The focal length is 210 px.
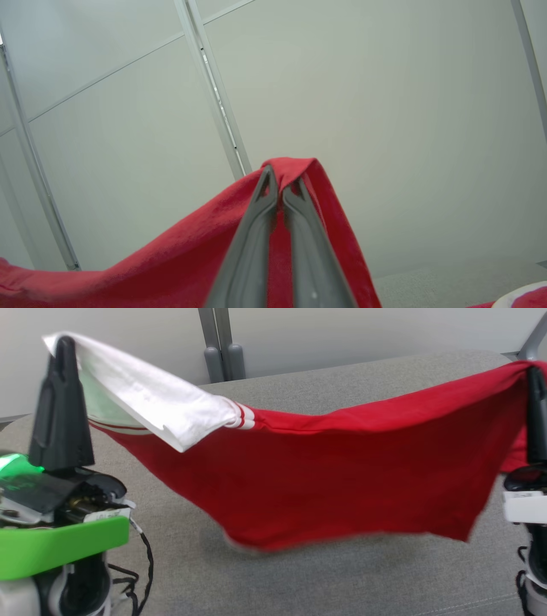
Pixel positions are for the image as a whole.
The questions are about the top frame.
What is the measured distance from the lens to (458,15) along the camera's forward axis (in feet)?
2.070

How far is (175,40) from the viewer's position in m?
0.763

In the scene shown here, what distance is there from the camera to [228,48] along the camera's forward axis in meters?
0.766

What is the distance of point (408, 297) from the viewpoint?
0.404 meters

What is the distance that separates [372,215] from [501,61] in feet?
2.073

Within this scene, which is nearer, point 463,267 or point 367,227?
point 463,267

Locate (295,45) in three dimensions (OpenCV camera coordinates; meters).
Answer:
(0.077, -0.375, 0.725)

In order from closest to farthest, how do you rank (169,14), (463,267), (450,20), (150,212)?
(463,267), (450,20), (169,14), (150,212)

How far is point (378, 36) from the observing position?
2.223ft

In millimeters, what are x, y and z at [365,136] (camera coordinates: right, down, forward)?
(310, -59, 711)

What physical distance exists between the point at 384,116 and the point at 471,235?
490mm

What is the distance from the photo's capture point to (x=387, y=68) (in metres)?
0.680

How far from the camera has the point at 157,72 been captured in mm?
784

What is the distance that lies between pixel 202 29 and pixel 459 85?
0.884m

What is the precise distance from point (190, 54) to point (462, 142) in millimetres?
970

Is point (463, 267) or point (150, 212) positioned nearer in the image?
point (463, 267)

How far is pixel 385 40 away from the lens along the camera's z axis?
674 mm
